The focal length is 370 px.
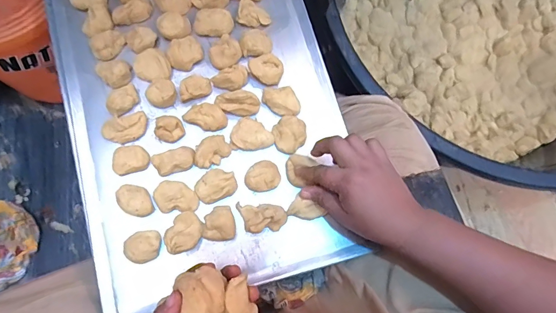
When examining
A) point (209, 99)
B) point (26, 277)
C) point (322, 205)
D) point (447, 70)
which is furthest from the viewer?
point (447, 70)

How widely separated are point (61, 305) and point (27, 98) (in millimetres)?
575

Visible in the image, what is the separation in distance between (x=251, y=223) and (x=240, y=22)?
0.263m

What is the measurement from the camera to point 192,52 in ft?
1.506

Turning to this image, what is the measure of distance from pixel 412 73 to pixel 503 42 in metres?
0.240

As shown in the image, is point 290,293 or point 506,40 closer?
point 290,293

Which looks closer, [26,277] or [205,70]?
[205,70]

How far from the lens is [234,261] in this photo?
16.58 inches

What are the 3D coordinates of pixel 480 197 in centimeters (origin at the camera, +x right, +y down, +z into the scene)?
(44.4, 8.9, 83.9)

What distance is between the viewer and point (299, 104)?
0.470 m

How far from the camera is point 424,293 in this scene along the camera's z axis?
1.364ft

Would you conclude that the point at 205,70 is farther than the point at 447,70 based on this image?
No

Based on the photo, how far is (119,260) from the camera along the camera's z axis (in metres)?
0.419

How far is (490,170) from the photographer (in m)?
0.575

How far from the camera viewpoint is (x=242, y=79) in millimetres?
457

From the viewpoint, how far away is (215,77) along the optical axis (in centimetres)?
45.0

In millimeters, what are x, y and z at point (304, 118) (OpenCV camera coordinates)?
(32, -49, 474)

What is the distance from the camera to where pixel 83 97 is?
0.455m

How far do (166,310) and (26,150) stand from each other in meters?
0.662

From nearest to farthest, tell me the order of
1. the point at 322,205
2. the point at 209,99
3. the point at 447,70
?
1. the point at 322,205
2. the point at 209,99
3. the point at 447,70

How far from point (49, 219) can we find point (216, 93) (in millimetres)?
534

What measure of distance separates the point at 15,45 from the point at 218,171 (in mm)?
411

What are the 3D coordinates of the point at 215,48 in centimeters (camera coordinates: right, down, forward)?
(-7.9, -13.6, 45.9)
